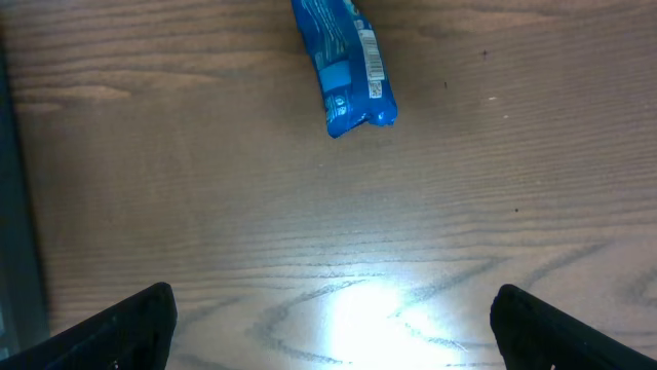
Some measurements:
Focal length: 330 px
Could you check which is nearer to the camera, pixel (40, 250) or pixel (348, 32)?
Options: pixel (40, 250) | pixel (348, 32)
pixel (348, 32)
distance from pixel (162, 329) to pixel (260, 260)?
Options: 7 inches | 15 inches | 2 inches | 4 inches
7 inches
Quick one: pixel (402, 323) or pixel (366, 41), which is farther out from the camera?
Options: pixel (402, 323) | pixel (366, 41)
pixel (402, 323)
